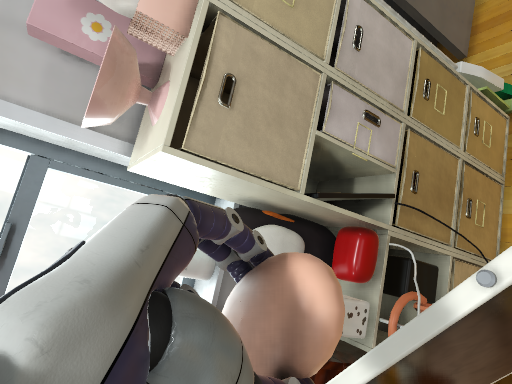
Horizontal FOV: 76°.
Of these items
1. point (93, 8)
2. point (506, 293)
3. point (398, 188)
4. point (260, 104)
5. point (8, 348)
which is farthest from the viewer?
point (398, 188)

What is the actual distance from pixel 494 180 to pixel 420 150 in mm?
506

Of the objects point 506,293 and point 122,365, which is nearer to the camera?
point 122,365

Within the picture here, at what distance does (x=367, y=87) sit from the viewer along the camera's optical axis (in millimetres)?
926

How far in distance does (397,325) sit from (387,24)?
869 millimetres

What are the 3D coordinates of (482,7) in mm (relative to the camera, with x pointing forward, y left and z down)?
(1637, -1132, -922)

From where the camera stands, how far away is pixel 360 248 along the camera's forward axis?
2.968 ft

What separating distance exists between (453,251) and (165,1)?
1.13m

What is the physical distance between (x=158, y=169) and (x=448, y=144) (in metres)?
0.97

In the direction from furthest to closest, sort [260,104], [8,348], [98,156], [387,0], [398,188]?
1. [387,0]
2. [398,188]
3. [98,156]
4. [260,104]
5. [8,348]

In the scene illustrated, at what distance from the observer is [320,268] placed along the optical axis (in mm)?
157

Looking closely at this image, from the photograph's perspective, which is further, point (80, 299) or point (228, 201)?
point (228, 201)

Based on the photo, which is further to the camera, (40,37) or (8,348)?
(40,37)

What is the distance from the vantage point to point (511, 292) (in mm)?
265

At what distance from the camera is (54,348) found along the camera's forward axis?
0.214 feet

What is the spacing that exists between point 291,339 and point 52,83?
948 mm

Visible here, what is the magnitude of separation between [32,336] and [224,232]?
0.11m

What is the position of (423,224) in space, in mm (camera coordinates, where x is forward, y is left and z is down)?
(1040, -531, 103)

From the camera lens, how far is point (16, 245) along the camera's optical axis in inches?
35.97

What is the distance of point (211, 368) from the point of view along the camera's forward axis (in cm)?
9.4

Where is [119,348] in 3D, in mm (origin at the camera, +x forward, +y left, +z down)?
(73, 31, 35)

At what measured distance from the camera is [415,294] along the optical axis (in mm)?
905

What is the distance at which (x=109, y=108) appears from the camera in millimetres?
644
